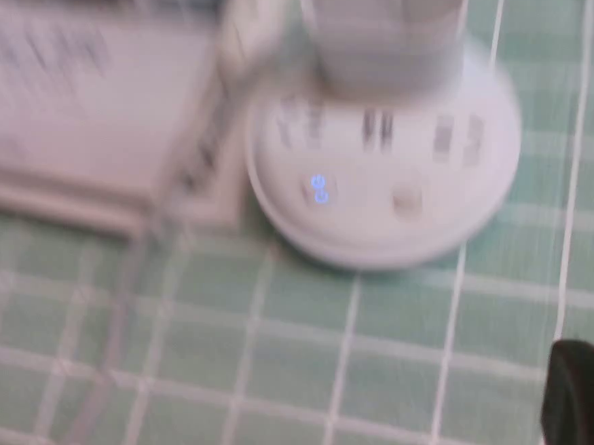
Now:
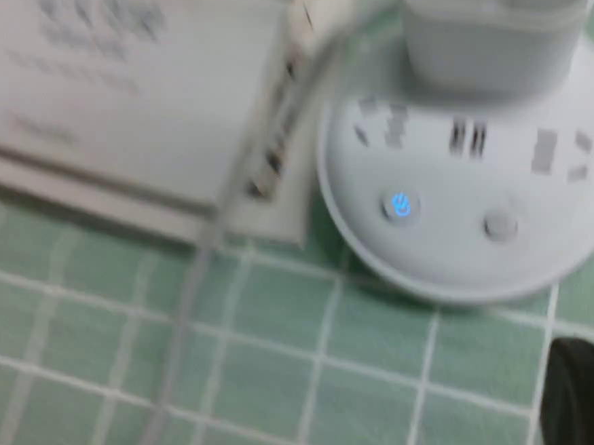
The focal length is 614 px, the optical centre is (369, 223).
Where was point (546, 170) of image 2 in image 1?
[446, 150]
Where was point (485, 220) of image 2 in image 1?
[394, 195]
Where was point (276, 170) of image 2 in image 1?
[210, 164]
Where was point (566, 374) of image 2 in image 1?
on the gripper
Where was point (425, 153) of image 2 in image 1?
[340, 137]
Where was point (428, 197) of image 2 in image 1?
[343, 176]
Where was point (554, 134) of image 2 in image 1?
[451, 120]
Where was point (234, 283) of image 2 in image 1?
[176, 266]
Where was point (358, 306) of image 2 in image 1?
[290, 279]
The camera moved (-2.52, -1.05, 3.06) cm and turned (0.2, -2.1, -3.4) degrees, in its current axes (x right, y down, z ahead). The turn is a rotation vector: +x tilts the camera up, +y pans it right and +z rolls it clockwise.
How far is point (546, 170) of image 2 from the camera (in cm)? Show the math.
In image 1: (446, 150)
Lens distortion: small
With the camera's turn undone = (446, 150) rotated by (-0.2, 2.1, 3.4) degrees = (473, 157)
Parallax in x = 473 - 546 = -73 px
Pixels from centre = 473 - 369 = 104 px
Depth = (focal length · move right - pixels from centre · move ahead) / parallax = (614 · (-2.52) - 104 · 3.06) / (-73) = (-1547.28 - 318.24) / (-73) = -1865.52 / (-73) = 25.6 cm
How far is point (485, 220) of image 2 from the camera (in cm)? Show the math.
In image 1: (394, 195)
Lens distortion: small
With the camera's turn undone = (394, 195) rotated by (-0.2, 2.1, 3.4) degrees = (418, 199)
Parallax in x = 418 - 485 = -67 px
Pixels from centre = 418 - 369 = 49 px
Depth = (focal length · move right - pixels from centre · move ahead) / parallax = (614 · (-2.52) - 49 · 3.06) / (-67) = (-1547.28 - 149.94) / (-67) = -1697.22 / (-67) = 25.3 cm
